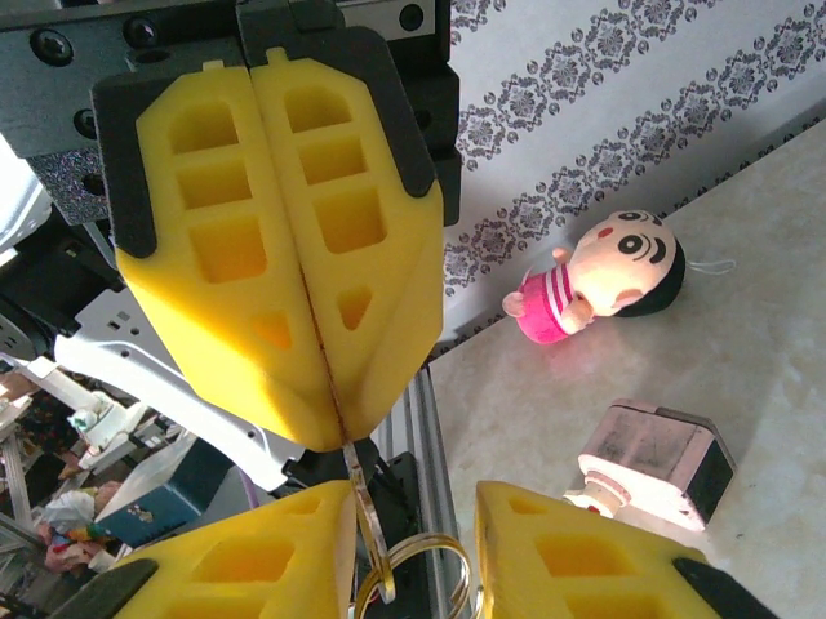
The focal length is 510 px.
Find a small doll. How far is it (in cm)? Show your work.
Position in the image: (624, 270)
Edge pixels: (522, 330), (675, 239)
Span in the image = sqrt((675 - 522)**2 + (330 - 239)**2) = 178 px
Actual span ~ 17.3 cm
Distance from the camera = focal length * actual span / span in the image = 510 * 17.3 / 178 = 49.6 cm
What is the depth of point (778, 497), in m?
0.322
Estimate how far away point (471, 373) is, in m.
0.620
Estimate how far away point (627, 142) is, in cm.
64.5
